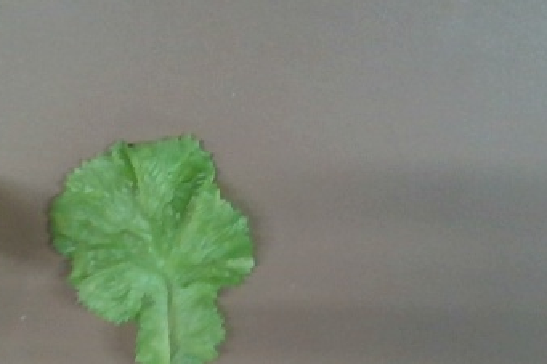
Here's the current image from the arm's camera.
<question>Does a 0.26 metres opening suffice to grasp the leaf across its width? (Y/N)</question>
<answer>Y</answer>
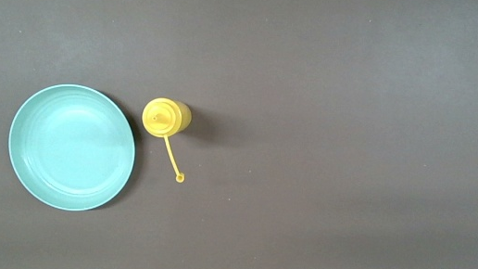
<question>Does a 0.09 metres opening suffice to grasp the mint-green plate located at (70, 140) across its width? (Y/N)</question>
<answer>N</answer>
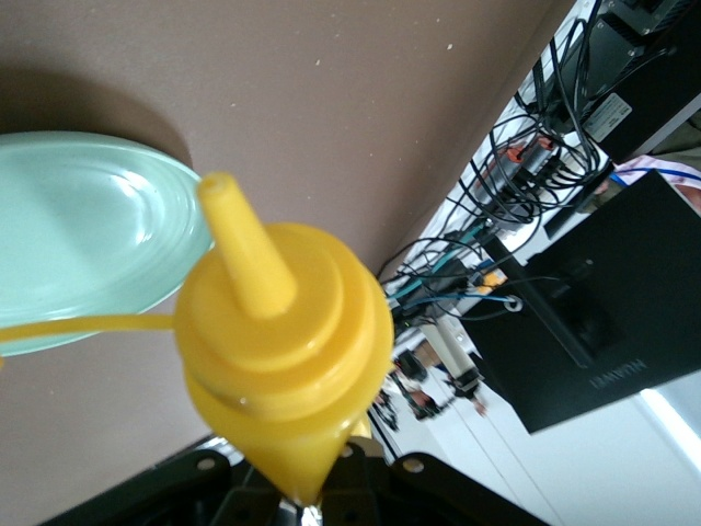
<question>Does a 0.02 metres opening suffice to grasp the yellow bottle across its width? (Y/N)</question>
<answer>N</answer>
